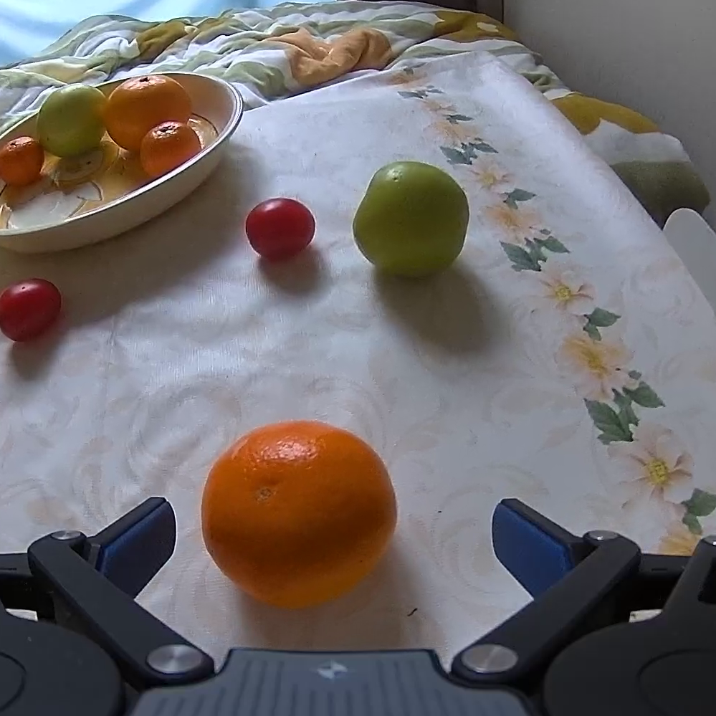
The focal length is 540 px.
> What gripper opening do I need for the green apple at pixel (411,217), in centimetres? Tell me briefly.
The green apple at pixel (411,217) is roughly 4.7 centimeters across.
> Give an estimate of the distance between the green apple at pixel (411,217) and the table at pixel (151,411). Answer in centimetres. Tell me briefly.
The green apple at pixel (411,217) and the table at pixel (151,411) are 13.0 centimeters apart.
